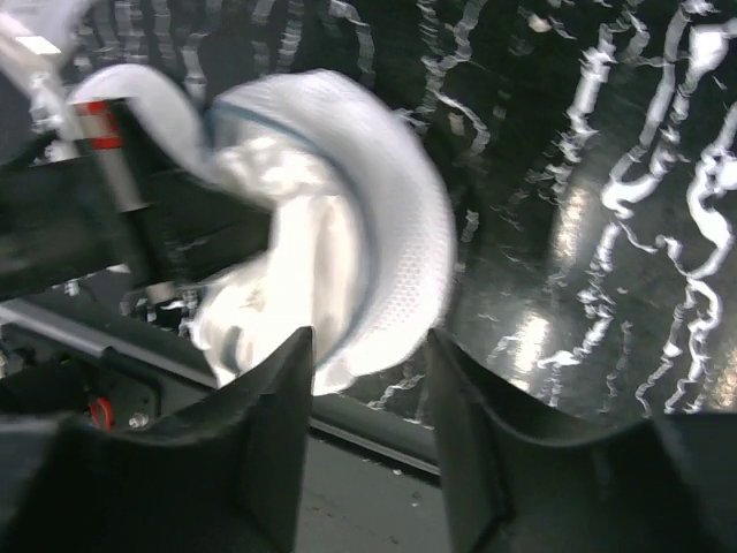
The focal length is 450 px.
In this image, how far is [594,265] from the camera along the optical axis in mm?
255

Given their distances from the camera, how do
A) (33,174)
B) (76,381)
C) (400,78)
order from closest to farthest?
(33,174)
(400,78)
(76,381)

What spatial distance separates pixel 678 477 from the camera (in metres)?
0.032

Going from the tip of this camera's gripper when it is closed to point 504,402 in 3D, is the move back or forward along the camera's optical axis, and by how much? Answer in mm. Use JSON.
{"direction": "back", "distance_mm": 63}

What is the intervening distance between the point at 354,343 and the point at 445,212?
0.289ft

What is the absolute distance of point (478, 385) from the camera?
96 millimetres

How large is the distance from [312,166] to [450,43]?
0.354 ft

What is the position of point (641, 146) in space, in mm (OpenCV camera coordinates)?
(141, -71, 234)

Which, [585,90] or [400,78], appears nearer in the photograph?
[585,90]

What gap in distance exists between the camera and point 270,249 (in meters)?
0.276

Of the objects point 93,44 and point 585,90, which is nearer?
point 585,90

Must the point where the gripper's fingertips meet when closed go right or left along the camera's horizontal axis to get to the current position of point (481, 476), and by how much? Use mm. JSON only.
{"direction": "right", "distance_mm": 19}

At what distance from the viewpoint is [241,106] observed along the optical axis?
0.254m

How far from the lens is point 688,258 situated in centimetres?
23.8

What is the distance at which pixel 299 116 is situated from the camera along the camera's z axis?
249 mm

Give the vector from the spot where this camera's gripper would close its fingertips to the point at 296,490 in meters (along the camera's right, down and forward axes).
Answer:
(-0.017, 0.031, -0.041)

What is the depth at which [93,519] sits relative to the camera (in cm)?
3.7

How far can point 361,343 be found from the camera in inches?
10.26

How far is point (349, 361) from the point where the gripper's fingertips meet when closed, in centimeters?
12.1

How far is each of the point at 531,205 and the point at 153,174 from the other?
0.203 meters

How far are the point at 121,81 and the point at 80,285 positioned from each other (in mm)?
188

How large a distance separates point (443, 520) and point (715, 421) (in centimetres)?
33.5

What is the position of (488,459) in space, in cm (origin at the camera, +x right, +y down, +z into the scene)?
(1.7, 2.6, 6.7)

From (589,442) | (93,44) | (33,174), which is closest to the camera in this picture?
(589,442)

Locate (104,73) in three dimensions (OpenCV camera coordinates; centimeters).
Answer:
(-20.4, -15.8, 33.8)

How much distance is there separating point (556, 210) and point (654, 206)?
1.93 inches

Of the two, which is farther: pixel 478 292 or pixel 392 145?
pixel 478 292
